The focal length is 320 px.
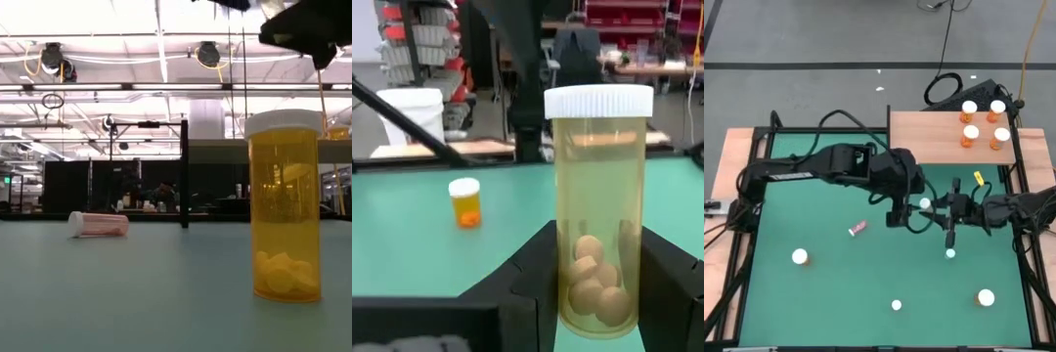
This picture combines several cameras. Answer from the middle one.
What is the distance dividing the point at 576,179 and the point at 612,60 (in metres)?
2.71

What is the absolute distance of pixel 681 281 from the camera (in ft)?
0.20

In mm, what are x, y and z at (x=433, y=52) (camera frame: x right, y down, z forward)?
(-743, -986, 2607)

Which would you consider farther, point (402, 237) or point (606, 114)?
point (402, 237)

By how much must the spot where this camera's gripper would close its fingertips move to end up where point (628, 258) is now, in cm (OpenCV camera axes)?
(0.4, 0.2, -3.0)

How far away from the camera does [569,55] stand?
3.19m

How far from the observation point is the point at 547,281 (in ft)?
0.22

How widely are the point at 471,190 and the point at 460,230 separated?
6.3 cm

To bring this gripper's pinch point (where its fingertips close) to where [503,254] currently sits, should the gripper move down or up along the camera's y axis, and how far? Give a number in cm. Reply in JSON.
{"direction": "down", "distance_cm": 9.0}

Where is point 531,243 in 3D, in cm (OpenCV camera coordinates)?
(0.1, 1.8, 8.5)

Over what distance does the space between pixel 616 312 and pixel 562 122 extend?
48 millimetres

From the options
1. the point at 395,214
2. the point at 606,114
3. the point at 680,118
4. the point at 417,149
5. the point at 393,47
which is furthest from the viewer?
the point at 680,118

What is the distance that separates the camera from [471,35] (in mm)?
4131

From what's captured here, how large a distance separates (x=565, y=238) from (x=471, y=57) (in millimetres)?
4505

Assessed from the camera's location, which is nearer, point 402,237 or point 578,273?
point 578,273

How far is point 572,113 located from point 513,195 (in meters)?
0.51

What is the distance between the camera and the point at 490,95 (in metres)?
4.42

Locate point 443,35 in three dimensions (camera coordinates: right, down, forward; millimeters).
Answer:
(-664, -1115, 2590)

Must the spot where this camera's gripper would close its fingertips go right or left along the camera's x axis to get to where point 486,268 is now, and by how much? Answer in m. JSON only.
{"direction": "left", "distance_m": 0.075}

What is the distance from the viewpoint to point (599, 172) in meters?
0.07

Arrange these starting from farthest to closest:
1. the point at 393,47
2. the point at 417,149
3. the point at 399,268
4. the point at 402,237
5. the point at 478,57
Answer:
the point at 478,57 > the point at 393,47 > the point at 417,149 > the point at 402,237 > the point at 399,268

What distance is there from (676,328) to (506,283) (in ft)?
0.12

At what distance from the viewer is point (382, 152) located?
0.76 m

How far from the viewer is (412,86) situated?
2.61 m

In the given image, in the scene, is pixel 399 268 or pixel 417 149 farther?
pixel 417 149

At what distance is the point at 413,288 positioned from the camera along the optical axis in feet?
1.30

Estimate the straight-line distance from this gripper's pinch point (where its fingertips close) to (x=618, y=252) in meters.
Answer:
0.03
